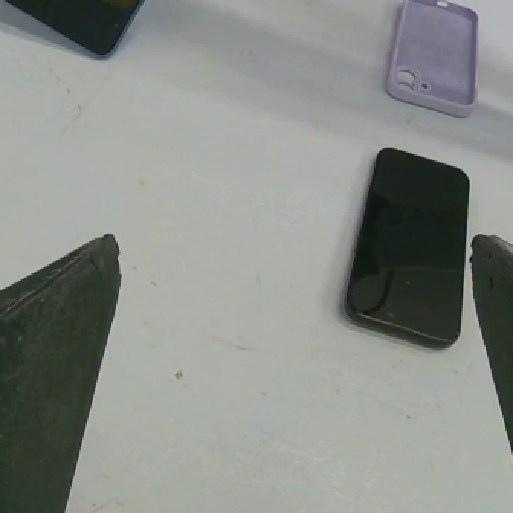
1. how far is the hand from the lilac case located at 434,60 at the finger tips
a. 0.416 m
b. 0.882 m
a
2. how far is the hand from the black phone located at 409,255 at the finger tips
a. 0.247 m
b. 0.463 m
a
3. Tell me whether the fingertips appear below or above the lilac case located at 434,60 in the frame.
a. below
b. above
a
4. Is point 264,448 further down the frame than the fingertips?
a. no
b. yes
b
